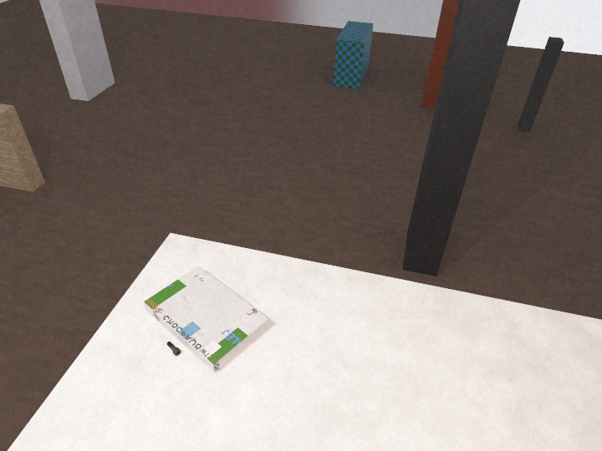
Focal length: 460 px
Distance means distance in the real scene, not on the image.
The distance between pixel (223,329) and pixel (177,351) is 0.084 meters.
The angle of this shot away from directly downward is 50 degrees.
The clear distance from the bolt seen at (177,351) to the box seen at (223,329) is 0.012 meters.
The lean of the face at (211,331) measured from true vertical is 90 degrees.
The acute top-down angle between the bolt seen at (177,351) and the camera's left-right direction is 44 degrees.
